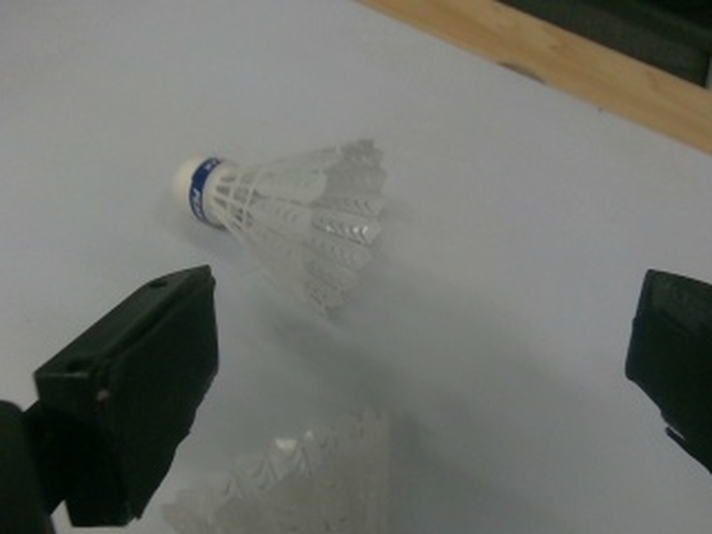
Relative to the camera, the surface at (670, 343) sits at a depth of 3.1 in.
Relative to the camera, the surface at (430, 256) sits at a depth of 8.2 in.
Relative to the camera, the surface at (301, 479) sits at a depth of 6.3 in.
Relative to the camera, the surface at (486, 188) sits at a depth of 9.1 in.
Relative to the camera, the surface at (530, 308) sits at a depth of 8.0 in.
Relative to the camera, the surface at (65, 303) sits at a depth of 7.0 in.
